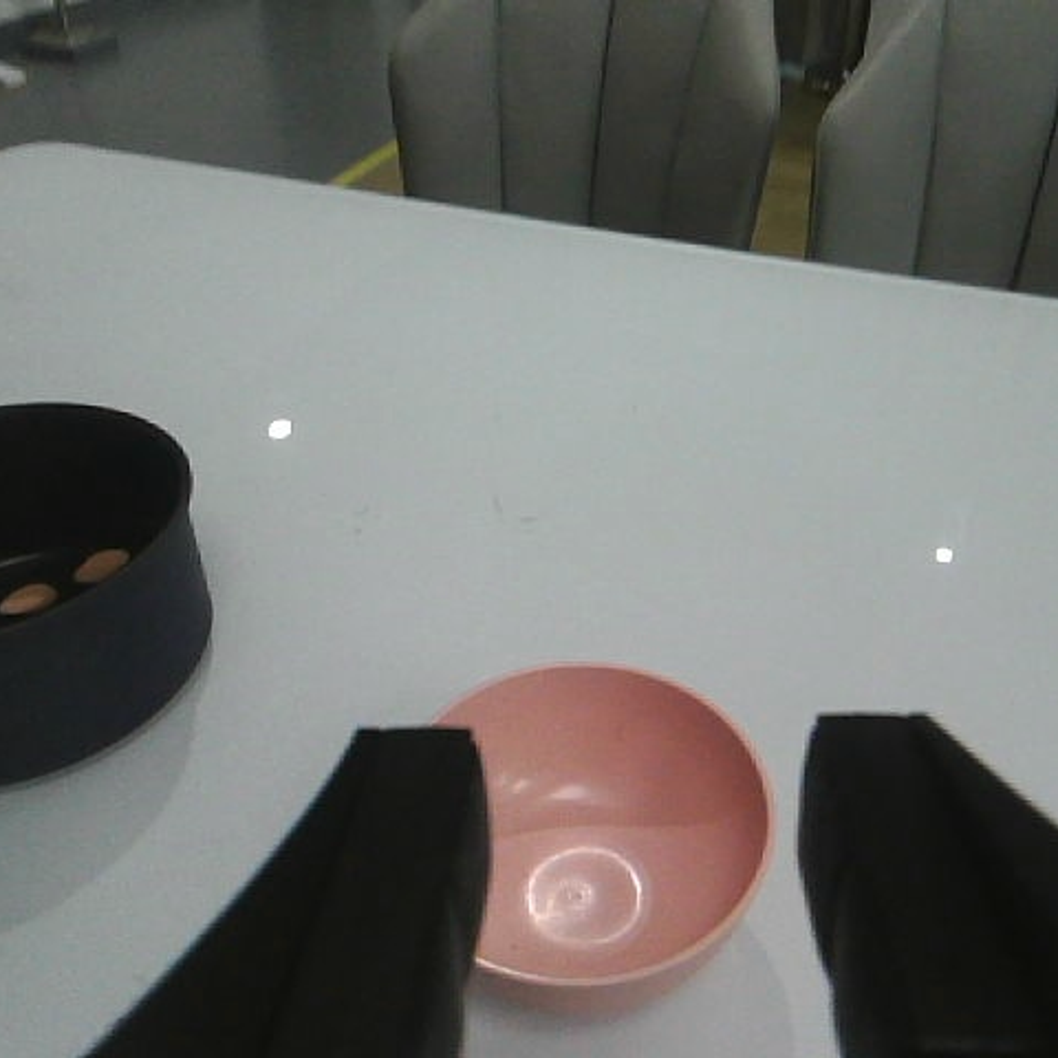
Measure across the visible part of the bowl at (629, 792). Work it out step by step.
Real size ~ 12.5 cm
Opposite edges: (590, 664), (643, 1002)
Size in pixels = sqrt((643 - 590)**2 + (1002 - 664)**2) = 342 px
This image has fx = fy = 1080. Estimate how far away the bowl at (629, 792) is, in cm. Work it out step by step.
Distance from the camera = focal length * real size / size in pixels = 1080 * 12.5 / 342 = 39.5 cm
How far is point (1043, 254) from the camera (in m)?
1.20
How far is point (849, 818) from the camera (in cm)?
9.4
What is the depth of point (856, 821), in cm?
9.4
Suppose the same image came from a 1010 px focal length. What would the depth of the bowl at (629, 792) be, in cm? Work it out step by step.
Distance from the camera = focal length * real size / size in pixels = 1010 * 12.5 / 342 = 36.9 cm
